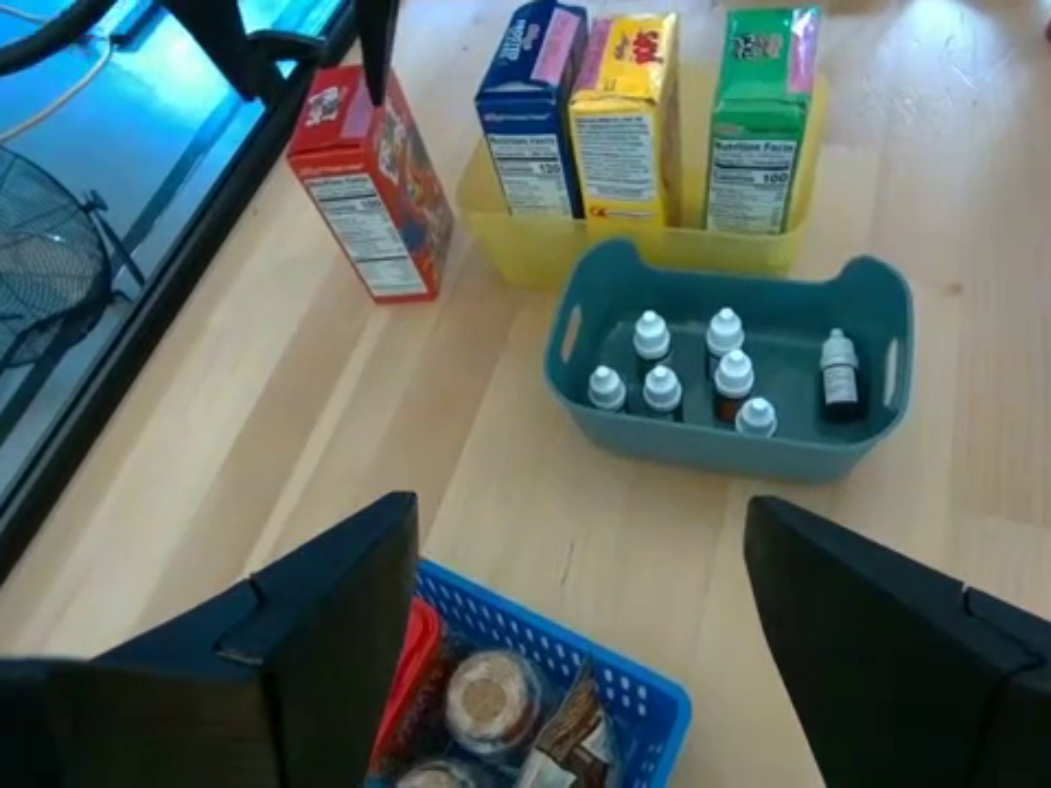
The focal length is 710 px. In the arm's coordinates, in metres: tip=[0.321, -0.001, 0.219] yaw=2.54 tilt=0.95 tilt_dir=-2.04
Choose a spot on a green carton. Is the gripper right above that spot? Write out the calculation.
Green carton: pixel (774, 33)
Spot straight below the gripper: (637, 738)
Offset right in the picture ≈ 0.091 m
Offset up in the picture ≈ 0.265 m
Picture right, in the arm's axes = (cos(yaw), sin(yaw)) = (cos(2.54), sin(2.54)) = (-0.824, 0.566)
Picture up, in the arm's axes = (-sin(yaw), cos(yaw)) = (-0.566, -0.824)
Move = offset right × picture right + offset up × picture up = 0.091 × (-0.824, 0.566) + 0.265 × (-0.566, -0.824) = (-0.225, -0.167) m
New position = tip + move = (0.321, -0.001) + (-0.225, -0.167) = (0.096, -0.168) m
Distance to move = √((-0.225)² + (-0.167)²) = 0.280 m
Lined up (within 0.02 m)? 0.280 ≥ 0.02, so no
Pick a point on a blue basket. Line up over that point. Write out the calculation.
Blue basket: pixel (647, 701)
Spot straight below the gripper: (637, 738)
Offset right in the picture ≈ 0.006 m
Offset up in the picture ≈ 0.008 m
Picture right, in the arm's axes = (cos(yaw), sin(yaw)) = (cos(2.54), sin(2.54)) = (-0.824, 0.566)
Picture up, in the arm's axes = (-sin(yaw), cos(yaw)) = (-0.566, -0.824)
Move = offset right × picture right + offset up × picture up = 0.006 × (-0.824, 0.566) + 0.008 × (-0.566, -0.824) = (-0.009, -0.003) m
New position = tip + move = (0.321, -0.001) + (-0.009, -0.003) = (0.312, -0.004) m
Distance to move = √((-0.009)² + (-0.003)²) = 0.009 m
Lined up already (within 0.02 m)? 0.009 < 0.02, so yes
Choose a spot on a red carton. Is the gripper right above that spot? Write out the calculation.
Red carton: pixel (360, 160)
Spot straight below the gripper: (637, 738)
Offset right in the picture ≈ -0.108 m
Offset up in the picture ≈ 0.248 m
Picture right, in the arm's axes = (cos(yaw), sin(yaw)) = (cos(2.54), sin(2.54)) = (-0.824, 0.566)
Picture up, in the arm's axes = (-sin(yaw), cos(yaw)) = (-0.566, -0.824)
Move = offset right × picture right + offset up × picture up = -0.108 × (-0.824, 0.566) + 0.248 × (-0.566, -0.824) = (-0.051, -0.265) m
New position = tip + move = (0.321, -0.001) + (-0.051, -0.265) = (0.270, -0.266) m
Distance to move = √((-0.051)² + (-0.265)²) = 0.270 m
Lined up (within 0.02 m)? 0.270 ≥ 0.02, so no
